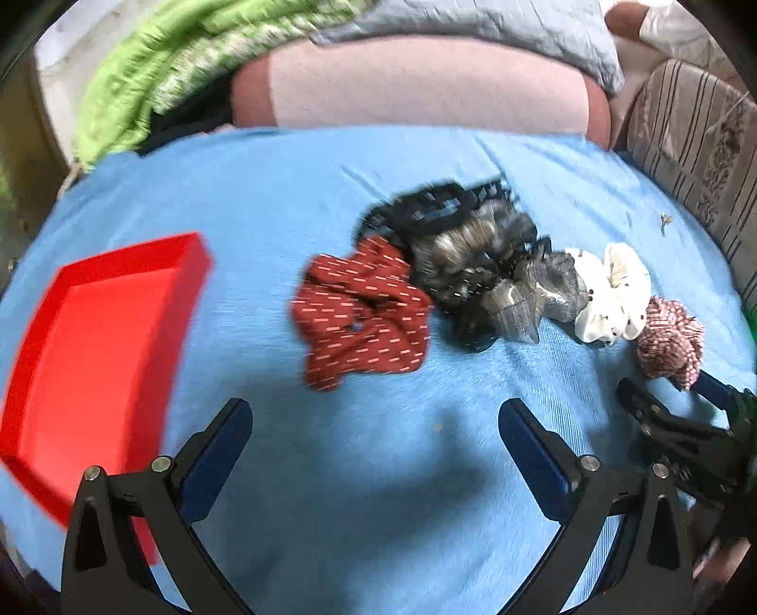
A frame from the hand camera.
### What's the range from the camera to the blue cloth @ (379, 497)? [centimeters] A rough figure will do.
12 cm

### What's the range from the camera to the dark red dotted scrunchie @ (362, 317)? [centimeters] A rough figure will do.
15 cm

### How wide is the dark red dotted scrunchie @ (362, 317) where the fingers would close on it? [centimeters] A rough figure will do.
7 cm

